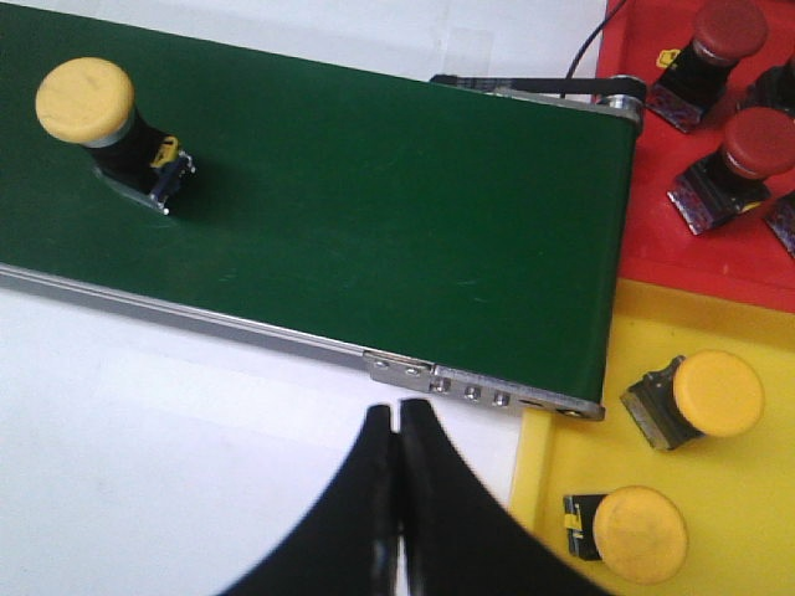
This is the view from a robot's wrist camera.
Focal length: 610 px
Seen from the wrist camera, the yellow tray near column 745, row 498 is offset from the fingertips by 18.1 cm right.
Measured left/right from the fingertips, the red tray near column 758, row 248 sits 21.1 cm right.
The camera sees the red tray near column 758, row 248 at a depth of 36.5 cm.
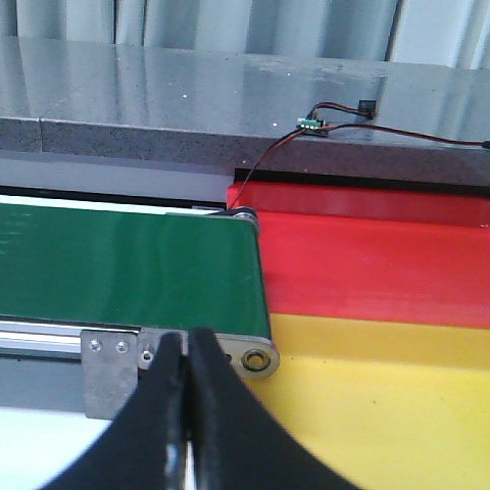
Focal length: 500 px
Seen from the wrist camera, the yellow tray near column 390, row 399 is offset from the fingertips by 13.5 cm right.
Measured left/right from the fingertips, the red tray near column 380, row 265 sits 18.8 cm right.
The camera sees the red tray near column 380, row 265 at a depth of 49.4 cm.
